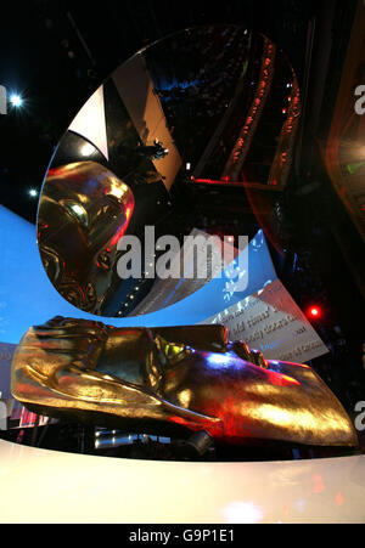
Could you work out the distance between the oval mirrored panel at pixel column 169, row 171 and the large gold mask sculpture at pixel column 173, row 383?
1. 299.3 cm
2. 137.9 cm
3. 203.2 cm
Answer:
3.
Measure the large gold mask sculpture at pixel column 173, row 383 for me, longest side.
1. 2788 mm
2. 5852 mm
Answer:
1.
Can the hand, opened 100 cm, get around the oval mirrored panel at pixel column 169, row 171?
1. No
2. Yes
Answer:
1.
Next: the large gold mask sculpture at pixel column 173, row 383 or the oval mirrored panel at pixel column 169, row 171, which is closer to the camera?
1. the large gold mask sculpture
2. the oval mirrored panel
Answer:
1.
